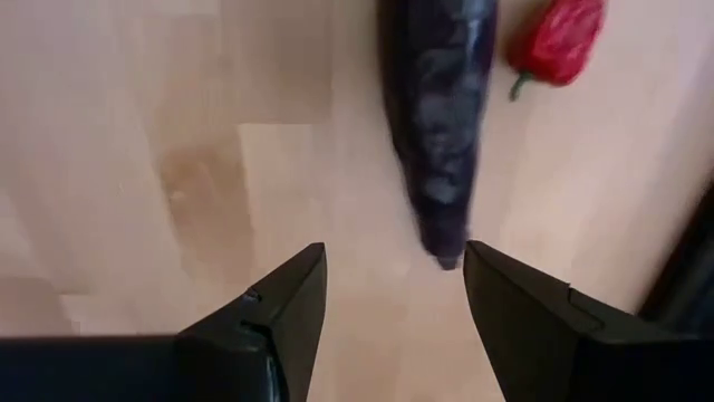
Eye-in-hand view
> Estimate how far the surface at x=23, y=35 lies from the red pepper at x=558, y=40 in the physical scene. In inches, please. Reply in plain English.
The distance separating the red pepper at x=558, y=40 and the surface at x=23, y=35 is roughly 8.9 in.
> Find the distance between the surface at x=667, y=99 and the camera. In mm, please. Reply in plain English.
The distance between the lens and the surface at x=667, y=99 is 164 mm.
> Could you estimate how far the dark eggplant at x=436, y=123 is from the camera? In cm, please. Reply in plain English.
The estimated depth of the dark eggplant at x=436, y=123 from the camera is 13.7 cm.
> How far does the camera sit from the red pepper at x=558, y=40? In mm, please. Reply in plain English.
From where the picture was taken, the red pepper at x=558, y=40 is about 134 mm away.
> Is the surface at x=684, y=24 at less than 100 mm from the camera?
No
